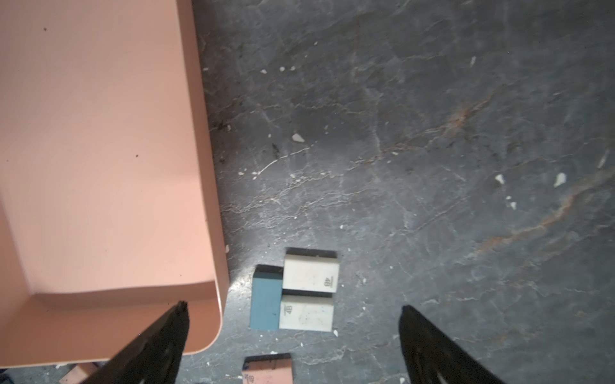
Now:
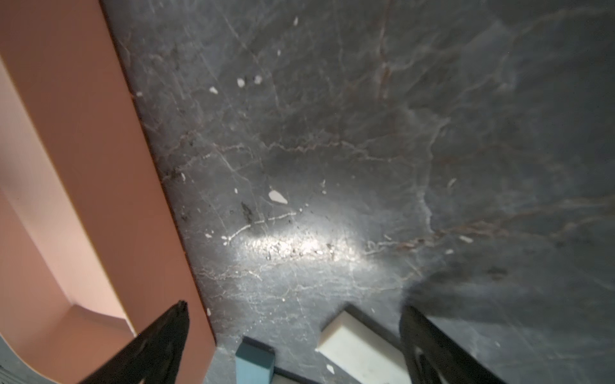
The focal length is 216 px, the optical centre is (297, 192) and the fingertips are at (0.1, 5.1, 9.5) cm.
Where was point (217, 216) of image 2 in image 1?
[252, 156]
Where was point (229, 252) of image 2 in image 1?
[257, 184]
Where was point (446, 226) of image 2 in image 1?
[386, 147]
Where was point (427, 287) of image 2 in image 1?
[380, 185]
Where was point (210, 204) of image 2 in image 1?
[247, 147]
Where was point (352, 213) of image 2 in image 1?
[341, 144]
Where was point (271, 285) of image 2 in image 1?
[287, 206]
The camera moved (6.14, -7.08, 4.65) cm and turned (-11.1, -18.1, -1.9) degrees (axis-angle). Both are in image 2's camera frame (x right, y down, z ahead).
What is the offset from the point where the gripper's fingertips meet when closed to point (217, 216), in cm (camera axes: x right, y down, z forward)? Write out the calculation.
In image 1: (252, 156)
Lens distortion: small
With the camera's turn undone = (252, 156) rotated by (11.1, 18.1, 1.9) degrees = (323, 111)
Shift in x = 323 - 217 = 106 px
Pixels from centre = 323 - 297 = 26 px
Depth = (focal length · move right - pixels from centre · move ahead) / shift = (216 · 6.14 - 26 · 4.65) / 106 = (1326.24 - 120.9) / 106 = 1205.34 / 106 = 11.4 cm
Right of the camera = (x - centre x) · depth / focal length = (217 - 297) · 11.4 / 216 = -4.2 cm
Down from the camera = (y - centre y) · depth / focal length = (216 - 192) · 11.4 / 216 = 1.3 cm
From the fingertips = (right, down, depth) - fingertips = (-4.2, 1.3, 11.4) - (0.1, 5.1, 9.5) = (-4.3, -3.8, 1.9) cm
Would the fingertips close on that exact spot? no
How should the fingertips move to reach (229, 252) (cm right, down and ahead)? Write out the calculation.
In image 1: (257, 184)
Lens distortion: small
With the camera's turn undone = (257, 184) rotated by (11.1, 18.1, 1.9) degrees = (327, 141)
Shift in y = 141 - 252 = -111 px
Pixels from centre = 141 - 192 = -51 px
Depth = (focal length · move down - pixels from centre · move ahead) / shift = (216 · (-7.08) - (-51) · 4.65) / (-111) = (-1529.28 - (-237.15)) / (-111) = -1292.13 / (-111) = 11.6 cm
Right of the camera ≈ -3.6 cm
Down from the camera ≈ 3.0 cm
From the fingertips = (right, down, depth) - fingertips = (-3.6, 3.0, 11.6) - (0.1, 5.1, 9.5) = (-3.7, -2.1, 2.1) cm
Would the fingertips close on that exact spot? no
